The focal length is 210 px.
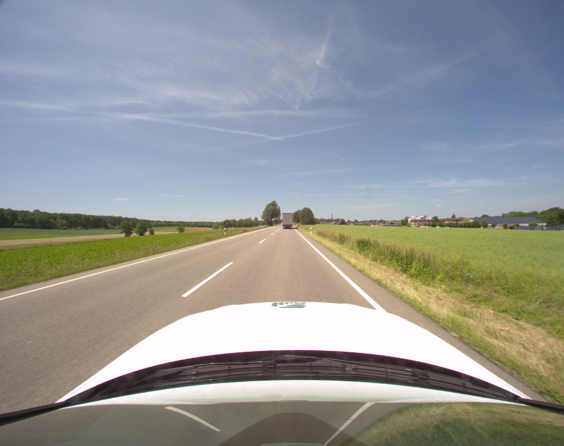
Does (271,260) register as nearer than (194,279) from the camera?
No

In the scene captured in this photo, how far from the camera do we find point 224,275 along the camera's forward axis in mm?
6283

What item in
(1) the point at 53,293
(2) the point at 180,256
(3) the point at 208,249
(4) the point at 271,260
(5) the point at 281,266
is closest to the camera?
(1) the point at 53,293

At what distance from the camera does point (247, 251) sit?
1155 centimetres

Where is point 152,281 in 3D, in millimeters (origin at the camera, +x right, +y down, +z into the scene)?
(-3698, 1612, 5830)

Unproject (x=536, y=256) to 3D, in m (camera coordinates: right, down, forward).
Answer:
(9.93, 1.37, 8.36)

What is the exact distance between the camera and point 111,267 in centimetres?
754

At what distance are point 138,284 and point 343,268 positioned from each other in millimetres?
5886

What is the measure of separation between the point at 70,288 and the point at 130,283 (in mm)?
1251

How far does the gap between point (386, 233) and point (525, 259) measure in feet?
55.3

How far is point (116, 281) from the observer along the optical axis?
5.74m

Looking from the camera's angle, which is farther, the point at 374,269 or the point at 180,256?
the point at 180,256

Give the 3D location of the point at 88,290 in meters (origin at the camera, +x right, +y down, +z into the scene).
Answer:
(-4.67, 1.61, 4.99)

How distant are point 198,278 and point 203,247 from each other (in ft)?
28.5

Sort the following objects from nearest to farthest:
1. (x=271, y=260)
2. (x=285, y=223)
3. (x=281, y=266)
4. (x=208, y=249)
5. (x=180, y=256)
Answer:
(x=281, y=266), (x=271, y=260), (x=180, y=256), (x=208, y=249), (x=285, y=223)

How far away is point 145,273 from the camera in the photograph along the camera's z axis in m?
6.63

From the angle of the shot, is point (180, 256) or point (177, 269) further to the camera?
point (180, 256)

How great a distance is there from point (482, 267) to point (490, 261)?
24.2 inches

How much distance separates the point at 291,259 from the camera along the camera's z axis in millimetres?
8732

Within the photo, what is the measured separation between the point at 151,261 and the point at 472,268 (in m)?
12.3

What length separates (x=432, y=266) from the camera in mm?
7502

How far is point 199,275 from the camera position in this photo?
20.7 feet

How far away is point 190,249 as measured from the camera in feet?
41.3
